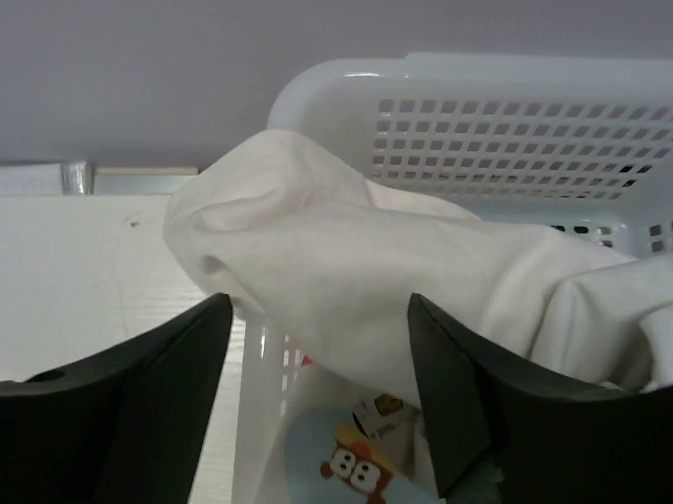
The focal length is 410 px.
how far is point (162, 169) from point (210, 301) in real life 8.0 inches
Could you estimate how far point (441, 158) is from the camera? 9.1 inches
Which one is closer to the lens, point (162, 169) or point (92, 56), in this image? point (92, 56)
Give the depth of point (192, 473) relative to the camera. 4.3 inches
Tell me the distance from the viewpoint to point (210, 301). 5.2 inches
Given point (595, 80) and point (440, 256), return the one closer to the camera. point (440, 256)
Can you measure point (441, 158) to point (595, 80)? 3.1 inches
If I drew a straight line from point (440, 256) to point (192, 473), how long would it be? 4.3 inches
